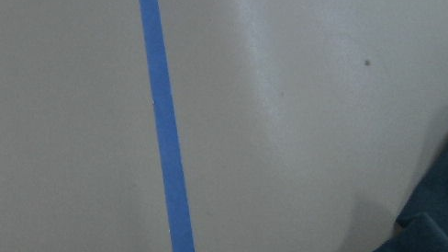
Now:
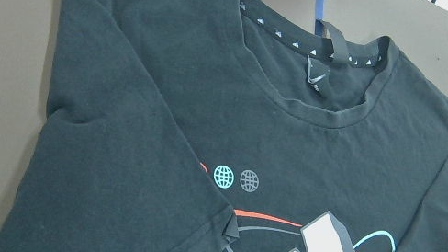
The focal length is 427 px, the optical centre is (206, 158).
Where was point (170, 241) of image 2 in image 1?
out of view
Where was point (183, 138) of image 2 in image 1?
out of view
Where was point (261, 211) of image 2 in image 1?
out of view
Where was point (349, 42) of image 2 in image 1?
out of view
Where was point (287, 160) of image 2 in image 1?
out of view
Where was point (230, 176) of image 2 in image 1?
out of view
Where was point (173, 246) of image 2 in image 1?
out of view
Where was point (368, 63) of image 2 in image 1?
out of view
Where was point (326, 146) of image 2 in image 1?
out of view
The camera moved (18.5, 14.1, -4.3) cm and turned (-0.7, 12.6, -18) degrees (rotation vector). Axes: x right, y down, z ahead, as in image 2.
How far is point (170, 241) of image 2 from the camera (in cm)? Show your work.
In image 1: out of view, so can't triangulate
Depth by eye ≈ 29.8 cm
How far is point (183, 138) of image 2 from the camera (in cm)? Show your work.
In image 1: out of view, so can't triangulate
Depth by eye ≈ 32.2 cm
